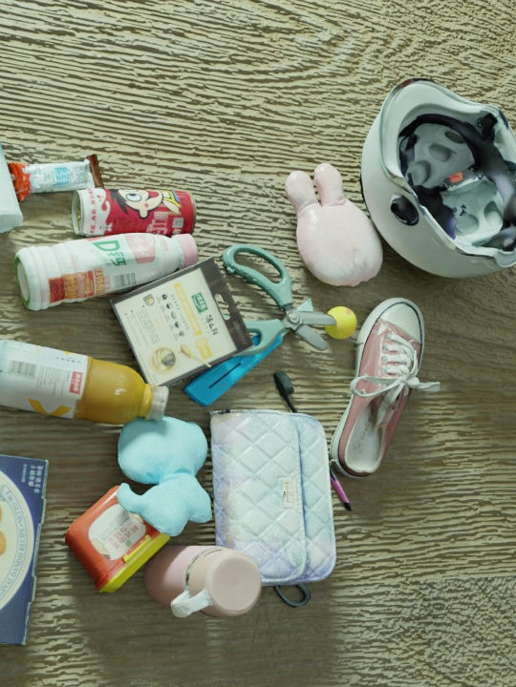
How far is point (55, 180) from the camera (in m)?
0.97
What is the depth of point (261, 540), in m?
0.99
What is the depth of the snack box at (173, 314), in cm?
97.6
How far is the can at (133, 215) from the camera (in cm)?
99.6
